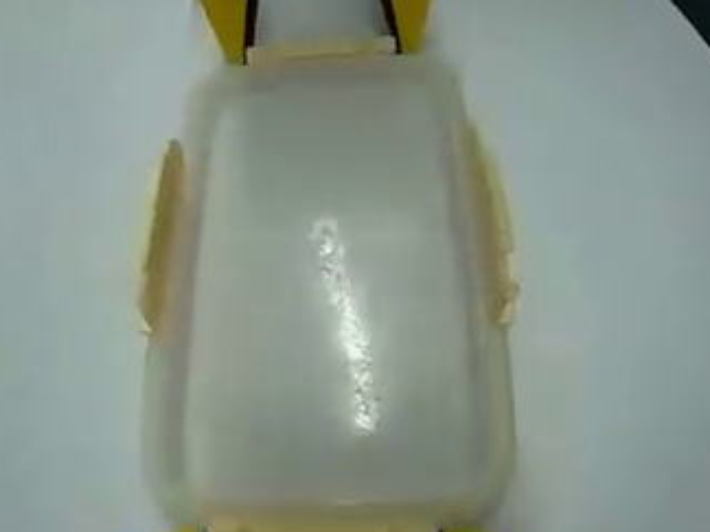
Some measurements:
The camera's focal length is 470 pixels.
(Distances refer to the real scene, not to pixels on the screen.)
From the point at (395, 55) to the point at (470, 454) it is 15.8 centimetres.
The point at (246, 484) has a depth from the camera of 12.1 centimetres.
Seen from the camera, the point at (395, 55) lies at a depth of 18.5 centimetres.
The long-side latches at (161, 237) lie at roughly 14.5 centimetres from the camera.
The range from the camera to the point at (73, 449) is 13.1 centimetres.
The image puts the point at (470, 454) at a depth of 12.4 centimetres.
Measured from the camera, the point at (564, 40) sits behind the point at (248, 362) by 6.4 centimetres.
